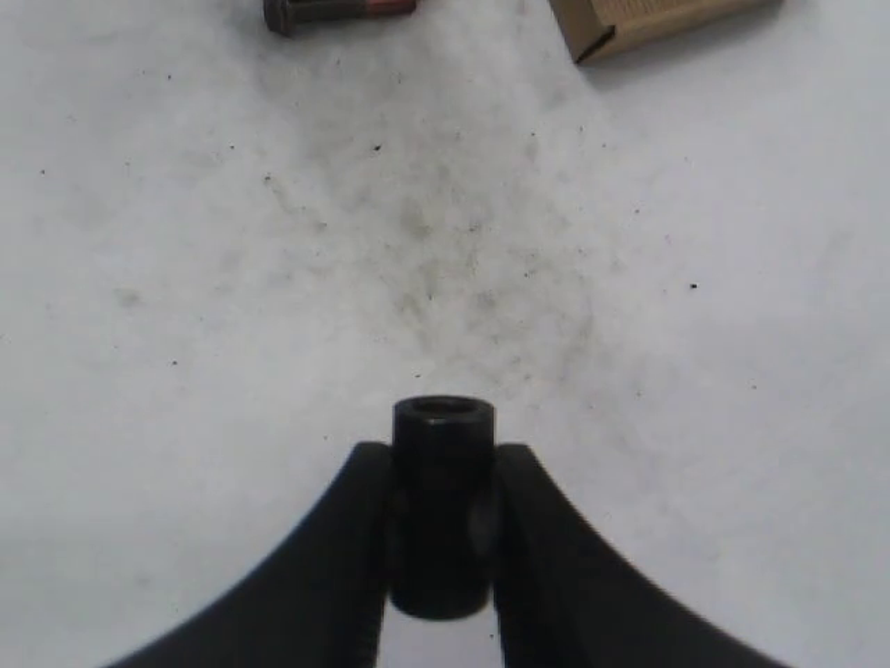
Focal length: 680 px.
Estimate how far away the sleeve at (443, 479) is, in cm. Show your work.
Real span ≈ 3.6 cm
Edge pixels: (443, 395), (443, 619)
Apparent span = 619 - 395 = 224 px
Depth = focal length * real span / apparent span = 680 * 3.6 / 224 = 10.9 cm
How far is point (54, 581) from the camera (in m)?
0.283
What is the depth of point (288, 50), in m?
0.329
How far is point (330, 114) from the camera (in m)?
0.331
